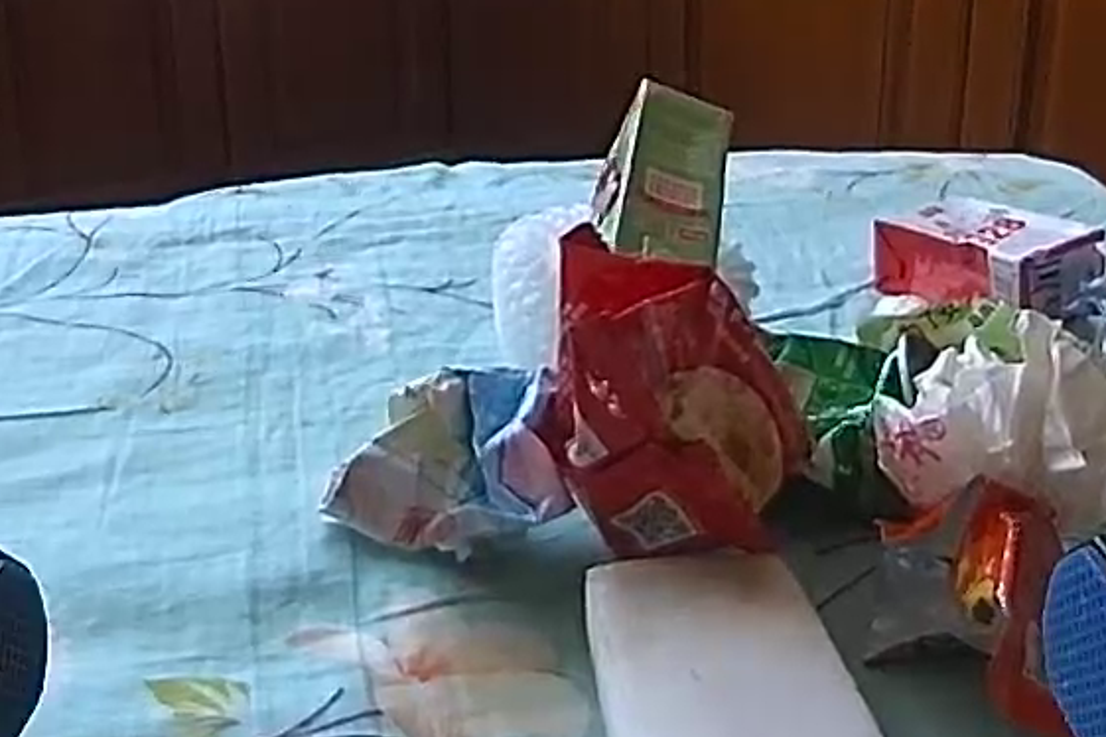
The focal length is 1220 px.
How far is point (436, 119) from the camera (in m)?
1.822
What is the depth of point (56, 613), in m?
0.293
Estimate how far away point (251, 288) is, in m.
0.475
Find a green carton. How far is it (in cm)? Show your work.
Position in the image: (667, 172)
Endpoints: (605, 162), (724, 179)
Size in the image = √((724 - 605)² + (179 - 162)²) = 120 px
Actual size ≈ 3.8 cm
Distance from the camera = focal length · actual size / size in the image = 1220 · 3.8 / 120 = 38.6 cm
